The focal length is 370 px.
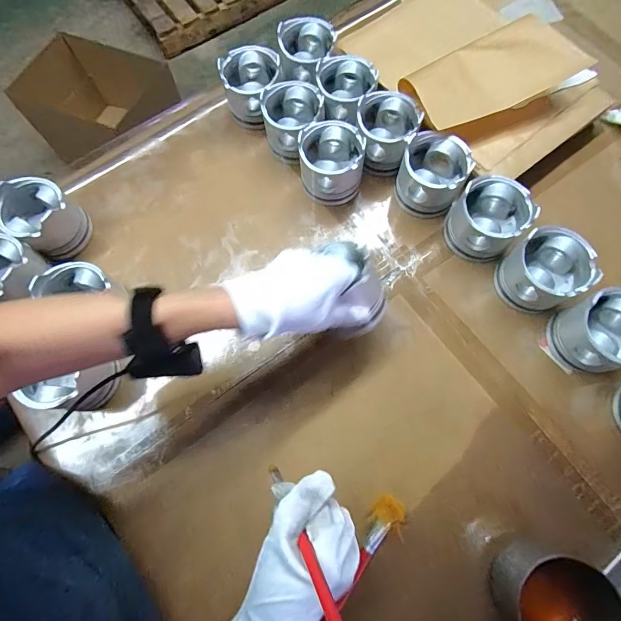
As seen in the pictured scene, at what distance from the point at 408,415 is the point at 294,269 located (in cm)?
25.0

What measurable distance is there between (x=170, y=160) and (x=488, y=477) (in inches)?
26.02

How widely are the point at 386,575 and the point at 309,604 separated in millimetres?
232

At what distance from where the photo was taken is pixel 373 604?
1.473 ft

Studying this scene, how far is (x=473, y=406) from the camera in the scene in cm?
48.4

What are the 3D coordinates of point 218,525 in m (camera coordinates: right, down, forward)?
(-0.113, 0.264, 0.456)

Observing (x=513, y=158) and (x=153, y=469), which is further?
(x=513, y=158)

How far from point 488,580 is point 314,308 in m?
0.383

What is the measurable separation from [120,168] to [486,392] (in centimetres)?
64.9

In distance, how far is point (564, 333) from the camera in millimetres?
471

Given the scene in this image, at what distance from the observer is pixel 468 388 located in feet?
1.613

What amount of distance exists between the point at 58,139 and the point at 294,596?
166.5cm

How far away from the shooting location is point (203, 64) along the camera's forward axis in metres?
1.711

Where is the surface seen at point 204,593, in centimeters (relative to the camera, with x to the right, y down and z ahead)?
(-12.1, 32.2, 42.2)

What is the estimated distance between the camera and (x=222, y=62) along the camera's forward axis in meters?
0.565

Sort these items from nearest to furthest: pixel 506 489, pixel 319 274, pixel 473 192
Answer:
pixel 319 274
pixel 506 489
pixel 473 192

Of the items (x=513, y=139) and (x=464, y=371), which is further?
(x=513, y=139)

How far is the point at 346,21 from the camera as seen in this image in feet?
2.285

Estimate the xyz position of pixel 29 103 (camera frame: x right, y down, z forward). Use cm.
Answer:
(-97.6, -71.6, 129.0)

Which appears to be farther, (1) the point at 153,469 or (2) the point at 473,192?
(2) the point at 473,192

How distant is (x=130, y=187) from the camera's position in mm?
604

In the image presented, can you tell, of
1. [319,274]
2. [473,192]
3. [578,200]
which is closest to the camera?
[319,274]

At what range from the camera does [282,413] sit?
0.493 metres
